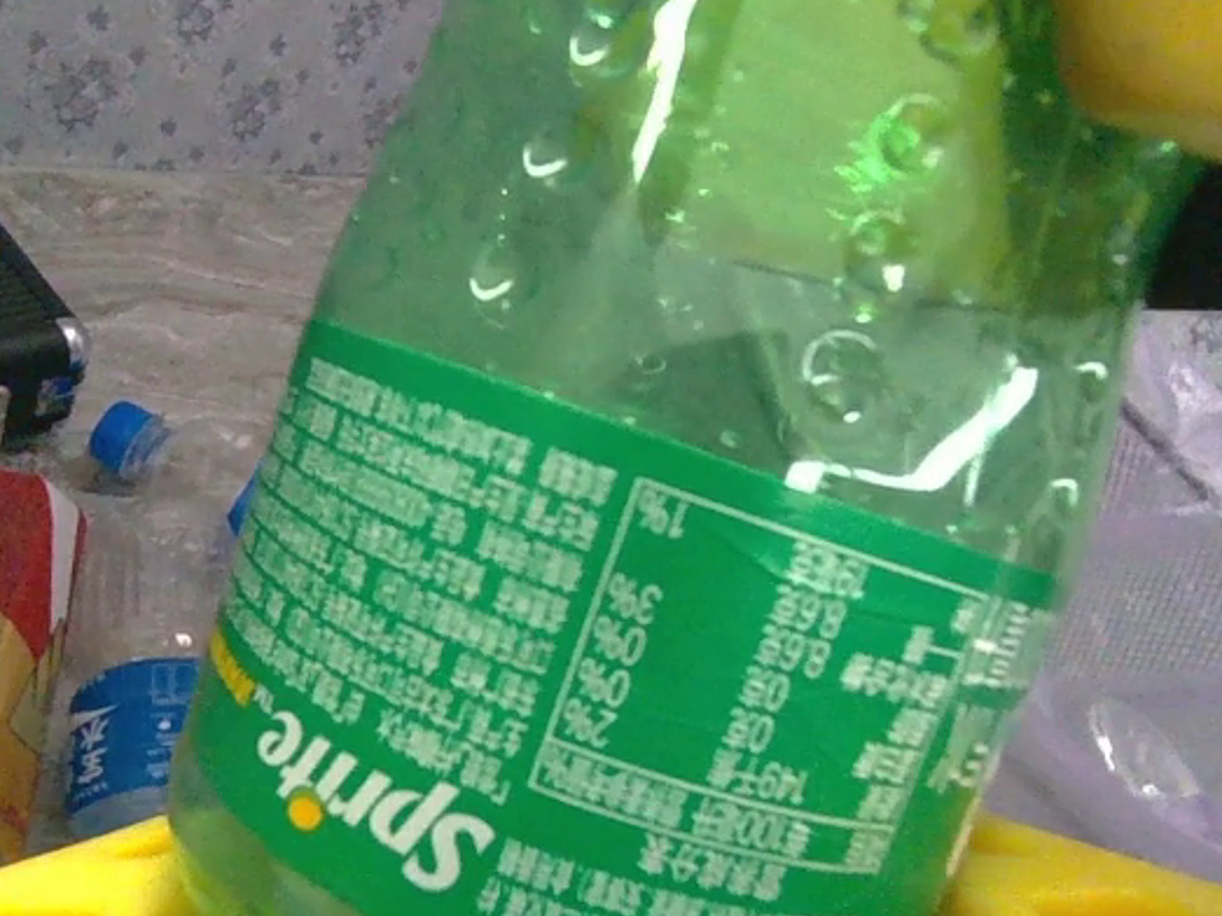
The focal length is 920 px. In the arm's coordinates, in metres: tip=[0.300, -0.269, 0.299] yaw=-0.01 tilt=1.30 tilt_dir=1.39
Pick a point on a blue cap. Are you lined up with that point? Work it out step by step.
Blue cap: at (127, 435)
Spot straight below the gripper: (559, 853)
Error right in the picture ≈ -0.078 m
Error up in the picture ≈ 0.266 m
Picture right, in the arm's axes = (cos(yaw), sin(yaw)) = (cos(-0.01), sin(-0.01)) = (1.000, -0.010)
Picture up, in the arm's axes = (-sin(yaw), cos(yaw)) = (0.010, 1.000)
Move = error right · picture right + error up · picture up = -0.078 · (1.000, -0.010) + 0.266 · (0.010, 1.000) = (-0.075, 0.267) m
Target = tip + move = (0.300, -0.269) + (-0.075, 0.267) = (0.225, -0.002) m
Distance to move = √((-0.075)² + 0.267²) = 0.277 m
Lined up (within 0.02 m)? 0.277 ≥ 0.02, so no
